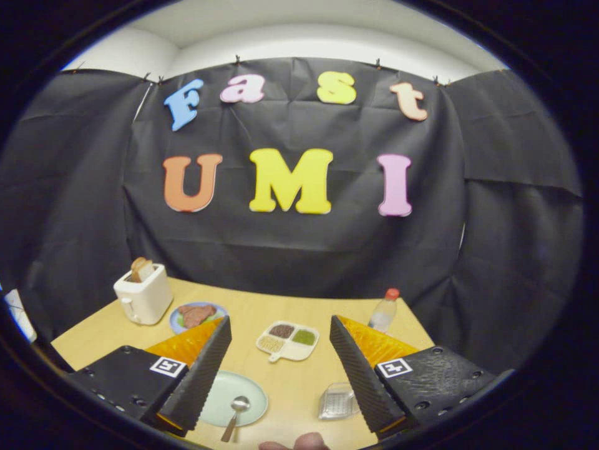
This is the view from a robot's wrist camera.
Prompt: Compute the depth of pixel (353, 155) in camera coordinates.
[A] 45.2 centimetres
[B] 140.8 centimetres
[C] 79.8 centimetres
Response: C

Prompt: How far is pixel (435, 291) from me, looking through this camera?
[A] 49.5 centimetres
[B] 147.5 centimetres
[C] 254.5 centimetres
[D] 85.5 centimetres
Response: D

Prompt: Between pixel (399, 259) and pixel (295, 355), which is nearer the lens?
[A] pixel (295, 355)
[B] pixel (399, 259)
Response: A

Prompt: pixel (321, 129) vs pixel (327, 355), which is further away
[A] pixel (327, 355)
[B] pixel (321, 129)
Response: B

